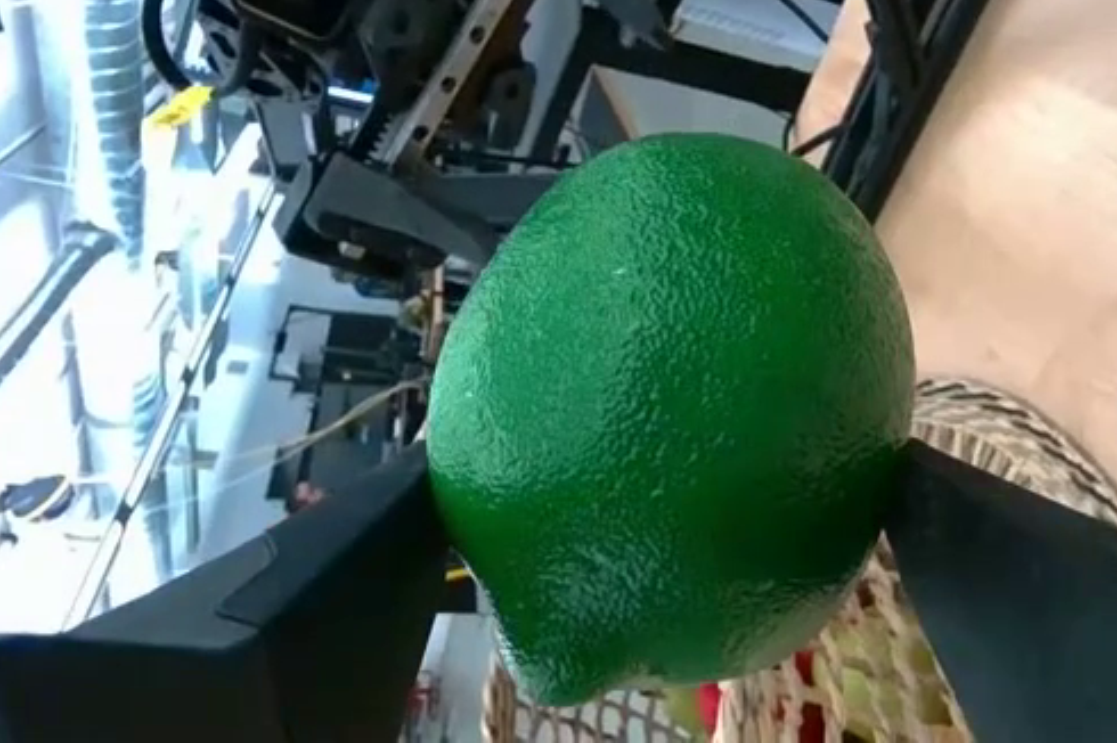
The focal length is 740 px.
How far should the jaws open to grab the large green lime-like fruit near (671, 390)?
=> about 0.059 m
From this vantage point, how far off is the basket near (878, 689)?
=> about 0.314 m
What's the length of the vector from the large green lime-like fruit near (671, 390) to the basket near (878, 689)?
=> about 0.295 m
